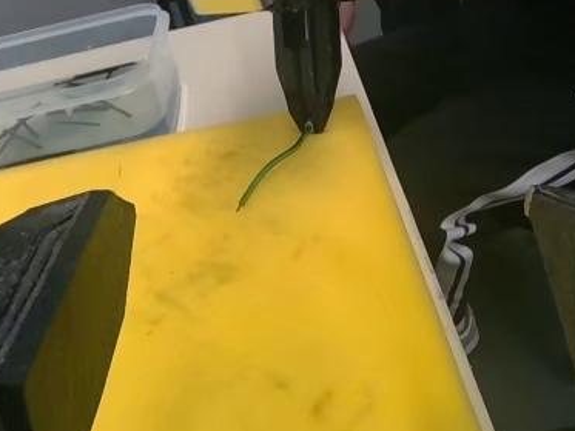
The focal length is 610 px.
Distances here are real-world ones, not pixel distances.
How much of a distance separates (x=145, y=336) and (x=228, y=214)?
0.258 ft

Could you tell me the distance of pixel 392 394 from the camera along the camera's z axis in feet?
0.700

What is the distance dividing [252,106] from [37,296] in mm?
359

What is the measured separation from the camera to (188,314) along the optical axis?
26.1cm

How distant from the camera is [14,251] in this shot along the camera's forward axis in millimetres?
73

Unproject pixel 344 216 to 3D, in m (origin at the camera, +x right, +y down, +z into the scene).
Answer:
(0.027, 0.000, 0.291)

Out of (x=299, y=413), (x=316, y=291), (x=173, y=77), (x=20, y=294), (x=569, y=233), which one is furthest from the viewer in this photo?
(x=173, y=77)

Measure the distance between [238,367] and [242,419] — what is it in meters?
0.023

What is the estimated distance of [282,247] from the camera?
0.929ft

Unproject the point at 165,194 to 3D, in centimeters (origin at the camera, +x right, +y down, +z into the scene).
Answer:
(-6.7, -1.2, 33.2)

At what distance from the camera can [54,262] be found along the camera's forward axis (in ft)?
0.232

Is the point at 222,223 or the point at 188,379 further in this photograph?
the point at 222,223

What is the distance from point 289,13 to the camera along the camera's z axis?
0.984ft

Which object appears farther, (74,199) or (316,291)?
(316,291)

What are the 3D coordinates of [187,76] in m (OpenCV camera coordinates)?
(-0.081, -0.112, 0.478)

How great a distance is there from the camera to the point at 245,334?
0.246 m

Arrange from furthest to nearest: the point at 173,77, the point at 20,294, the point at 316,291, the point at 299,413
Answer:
the point at 173,77
the point at 316,291
the point at 299,413
the point at 20,294

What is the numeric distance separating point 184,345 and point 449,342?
4.01 inches

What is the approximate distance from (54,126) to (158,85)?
7.8cm

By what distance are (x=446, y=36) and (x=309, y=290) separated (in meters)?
0.717

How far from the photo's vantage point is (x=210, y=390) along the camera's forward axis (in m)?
0.228

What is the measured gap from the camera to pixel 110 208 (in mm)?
87

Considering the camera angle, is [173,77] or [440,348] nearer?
[440,348]
